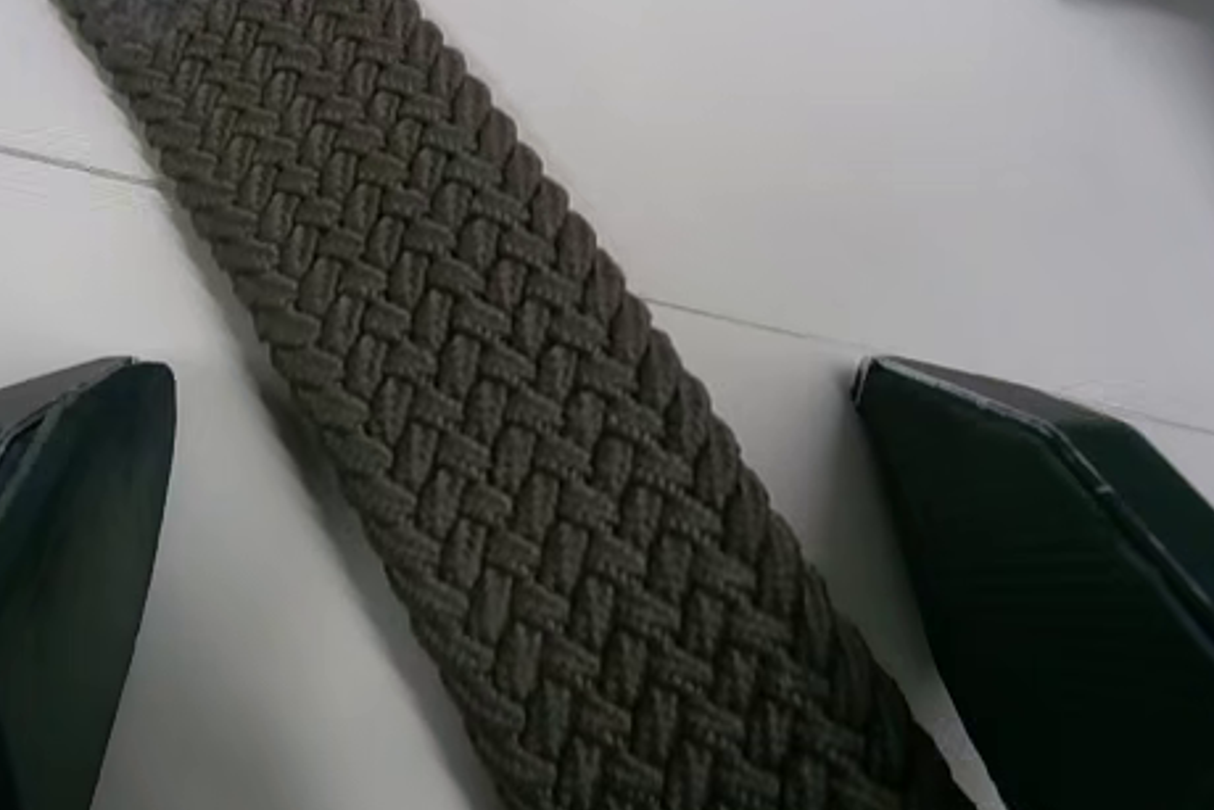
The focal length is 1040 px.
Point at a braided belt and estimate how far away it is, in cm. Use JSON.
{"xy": [729, 798], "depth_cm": 7.2}
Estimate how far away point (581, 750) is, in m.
0.07
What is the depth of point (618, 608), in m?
0.08
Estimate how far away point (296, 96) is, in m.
0.10
